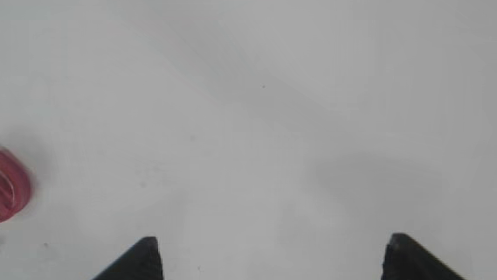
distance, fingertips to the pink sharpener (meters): 0.21
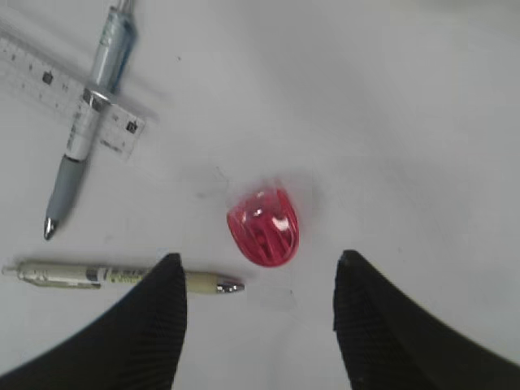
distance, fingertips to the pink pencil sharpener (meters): 0.10
